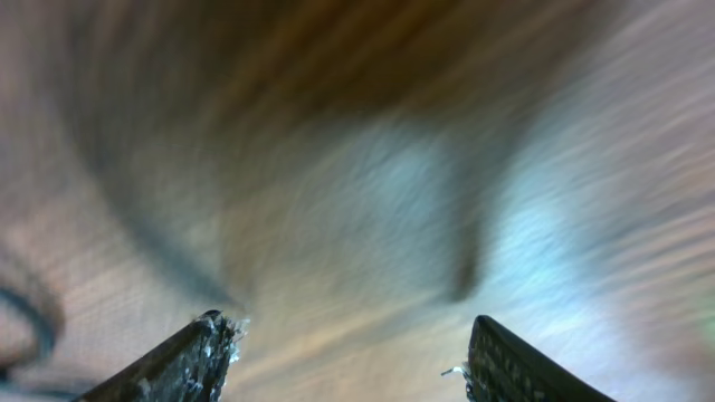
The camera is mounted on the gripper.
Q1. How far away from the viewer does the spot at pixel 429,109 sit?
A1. 61 millimetres.

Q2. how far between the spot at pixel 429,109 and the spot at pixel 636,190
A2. 49 millimetres.

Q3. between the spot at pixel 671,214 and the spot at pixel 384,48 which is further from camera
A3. The spot at pixel 671,214.

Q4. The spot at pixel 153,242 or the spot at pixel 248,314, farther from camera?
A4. The spot at pixel 248,314.

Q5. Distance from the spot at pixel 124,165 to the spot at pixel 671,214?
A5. 116 millimetres.

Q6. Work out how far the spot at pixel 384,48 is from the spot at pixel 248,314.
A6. 91 millimetres.

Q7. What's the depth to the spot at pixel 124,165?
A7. 70 millimetres.

